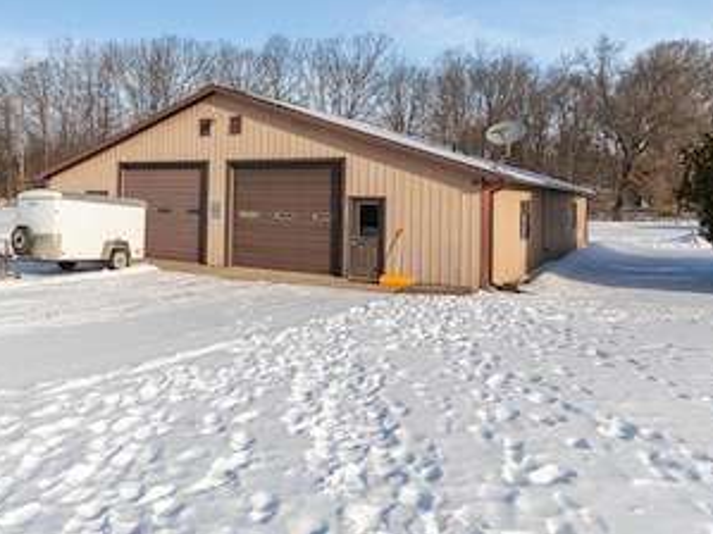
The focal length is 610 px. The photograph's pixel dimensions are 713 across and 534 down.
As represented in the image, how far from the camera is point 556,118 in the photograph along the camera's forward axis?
58.0m

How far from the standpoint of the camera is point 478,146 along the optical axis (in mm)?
54415

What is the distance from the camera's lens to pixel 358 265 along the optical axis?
1454 cm

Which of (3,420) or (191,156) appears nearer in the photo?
(3,420)

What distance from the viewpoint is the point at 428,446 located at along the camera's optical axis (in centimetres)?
485

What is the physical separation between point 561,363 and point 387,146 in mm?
7567

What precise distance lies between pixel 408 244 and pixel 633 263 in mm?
9798

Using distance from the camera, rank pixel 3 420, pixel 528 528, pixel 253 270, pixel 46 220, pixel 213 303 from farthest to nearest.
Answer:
pixel 253 270 → pixel 46 220 → pixel 213 303 → pixel 3 420 → pixel 528 528

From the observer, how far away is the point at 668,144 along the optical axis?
52773 mm

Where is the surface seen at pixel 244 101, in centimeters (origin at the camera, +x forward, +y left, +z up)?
(1523, 298, 439)

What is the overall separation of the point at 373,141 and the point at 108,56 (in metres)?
48.4

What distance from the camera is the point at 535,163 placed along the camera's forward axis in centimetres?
5664

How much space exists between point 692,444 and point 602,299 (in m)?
8.11

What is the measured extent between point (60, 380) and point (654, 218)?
2072 inches

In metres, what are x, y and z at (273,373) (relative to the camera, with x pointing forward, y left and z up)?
(6.65, 0.94, -1.09)

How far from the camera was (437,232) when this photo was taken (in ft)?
45.1

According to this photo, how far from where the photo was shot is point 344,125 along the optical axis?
14.6m

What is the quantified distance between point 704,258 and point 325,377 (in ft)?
66.2

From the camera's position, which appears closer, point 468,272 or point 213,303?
point 213,303

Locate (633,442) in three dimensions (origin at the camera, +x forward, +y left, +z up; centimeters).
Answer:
(511, -196, -123)

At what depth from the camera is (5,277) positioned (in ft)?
42.8

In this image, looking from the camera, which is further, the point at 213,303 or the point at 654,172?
the point at 654,172

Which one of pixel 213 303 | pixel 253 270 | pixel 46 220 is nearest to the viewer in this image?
pixel 213 303
